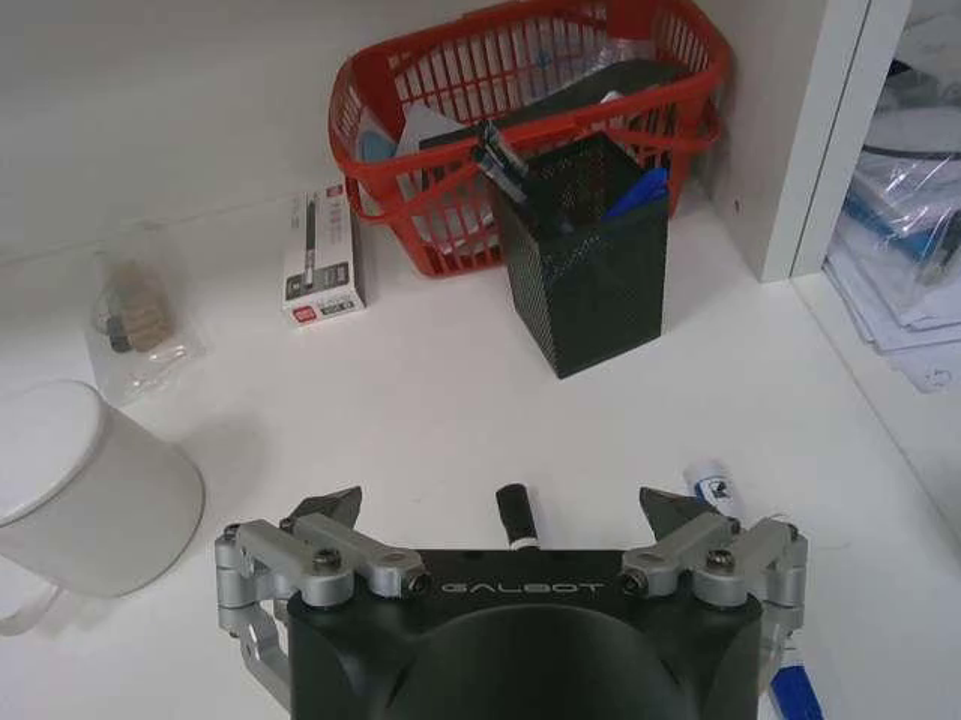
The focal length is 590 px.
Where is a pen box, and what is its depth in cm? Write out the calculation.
Location: (319, 255)
Opposite edges: (286, 258), (358, 249)
Size in pixels = sqrt((358 - 286)^2 + (258 - 249)^2) = 73 px
Actual size ≈ 5.9 cm
Depth = focal length * actual size / size in pixels = 590 * 5.9 / 73 = 47.7 cm
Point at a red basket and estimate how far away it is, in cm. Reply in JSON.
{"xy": [526, 105], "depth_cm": 47.7}
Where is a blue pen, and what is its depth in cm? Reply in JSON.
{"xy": [792, 695], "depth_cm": 23.2}
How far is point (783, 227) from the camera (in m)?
0.345
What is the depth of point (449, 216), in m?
0.388
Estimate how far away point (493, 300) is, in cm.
42.1
